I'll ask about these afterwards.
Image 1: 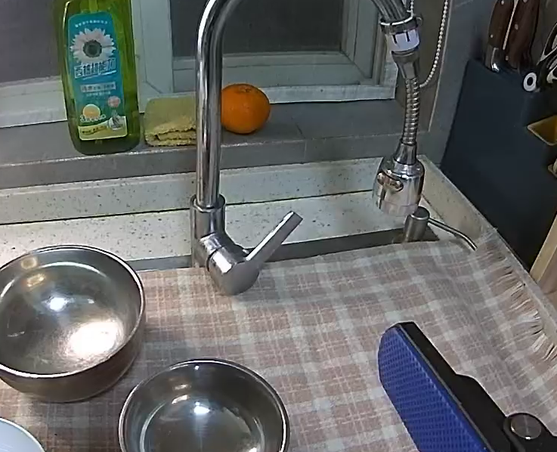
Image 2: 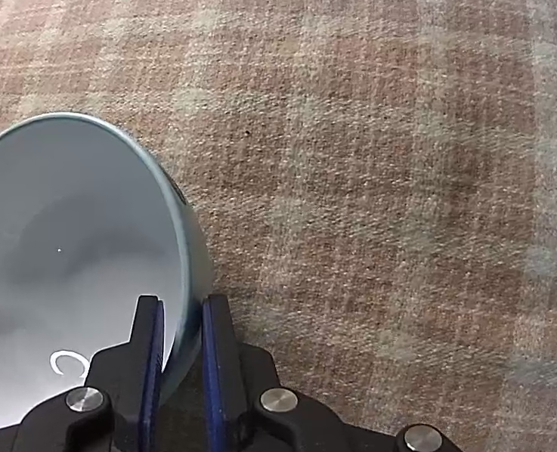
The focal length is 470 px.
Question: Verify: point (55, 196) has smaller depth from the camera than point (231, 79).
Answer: yep

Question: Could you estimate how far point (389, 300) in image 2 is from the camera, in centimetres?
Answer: 16.1 cm

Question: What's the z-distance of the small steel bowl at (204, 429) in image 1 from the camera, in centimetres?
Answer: 31.6 cm

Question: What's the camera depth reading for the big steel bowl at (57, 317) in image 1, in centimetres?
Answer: 36.7 cm

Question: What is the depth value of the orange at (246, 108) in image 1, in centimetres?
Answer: 58.5 cm

